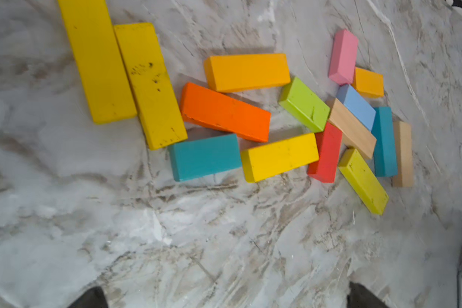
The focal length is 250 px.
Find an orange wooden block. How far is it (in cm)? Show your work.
Position in the image: (216, 112)
Endpoints: (220, 130), (230, 97)
Span in pixels = √((230 - 220)² + (130 - 97)²) = 34 px
Actual span ≈ 3.1 cm
Depth = focal length · actual span / span in pixels = 250 · 3.1 / 34 = 22.8 cm
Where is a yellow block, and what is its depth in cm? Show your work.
Position in the image: (161, 119)
Endpoints: (132, 88), (169, 77)
Span in pixels = √((169 - 132)² + (88 - 77)²) = 39 px
Actual span ≈ 3.0 cm
Depth = focal length · actual span / span in pixels = 250 · 3.0 / 39 = 19.2 cm
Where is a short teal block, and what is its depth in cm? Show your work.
Position in the image: (203, 157)
Endpoints: (171, 163), (239, 150)
Span in pixels = √((239 - 171)² + (163 - 150)²) = 69 px
Actual span ≈ 6.2 cm
Depth = focal length · actual span / span in pixels = 250 · 6.2 / 69 = 22.5 cm
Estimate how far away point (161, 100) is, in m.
0.20
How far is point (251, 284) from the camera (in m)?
0.25
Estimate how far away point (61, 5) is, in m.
0.17
